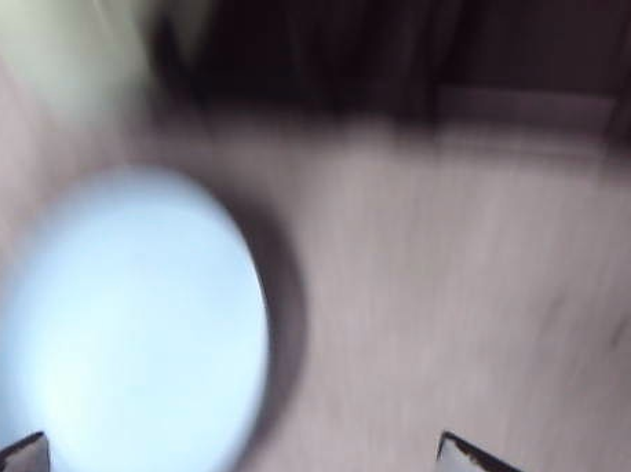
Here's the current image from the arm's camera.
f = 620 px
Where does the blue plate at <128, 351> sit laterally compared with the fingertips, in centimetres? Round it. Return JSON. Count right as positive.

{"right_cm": -7}

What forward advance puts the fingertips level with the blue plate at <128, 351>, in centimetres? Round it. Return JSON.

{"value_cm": 23}

